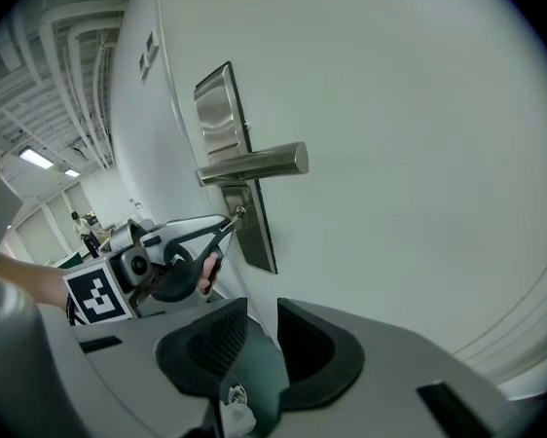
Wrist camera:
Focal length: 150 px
Q1. Give me the direct distance from the surface at (126, 202) to the lever handle seen at (256, 162). Tell me briefly.
A1. Roughly 493.3 cm.

Q2. How much farther into the scene does the surface at (289, 211) lie than the surface at (385, 195)? Answer in a sentence.
A2. Depth difference is 7.0 cm.

Q3. The lever handle seen at (256, 162) vs the surface at (242, 209), which is nearer the lens? Answer in a sentence.
A3. That would be the lever handle seen at (256, 162).

Q4. Looking at this photo, what's the depth of the surface at (126, 202)? Answer in a sentence.
A4. The depth is 291.5 cm.

Q5. Please report the distance between the lens and the surface at (270, 155). Answer in a sentence.
A5. The surface at (270, 155) sits about 9.3 cm away.

Q6. What is the Euclidean distance between the surface at (202, 318) and the surface at (289, 211)? Tell me briefly.
A6. Estimated: 15.4 cm.

Q7. I'd like the distance from the camera to the surface at (202, 318). Tell me briefly.
A7. Approximately 6.5 cm.

